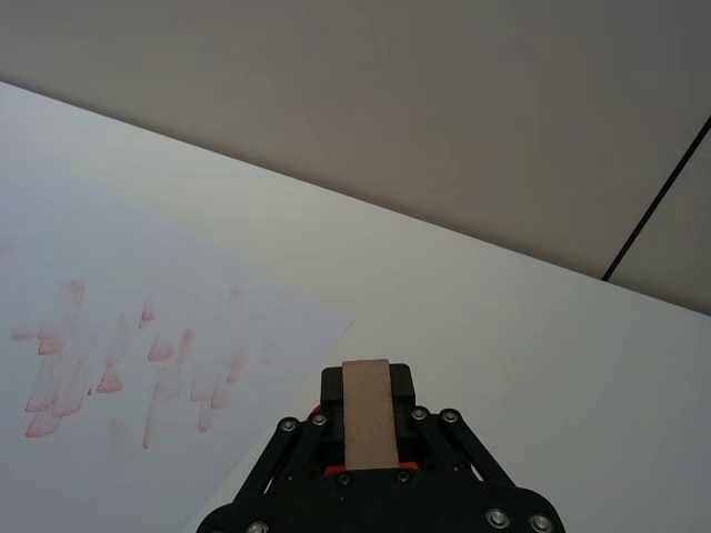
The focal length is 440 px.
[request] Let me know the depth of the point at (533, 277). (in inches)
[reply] About 14.2 inches.
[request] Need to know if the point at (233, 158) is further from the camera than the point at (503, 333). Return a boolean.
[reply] True
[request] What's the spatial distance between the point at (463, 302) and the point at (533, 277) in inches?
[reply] Around 3.0 inches.
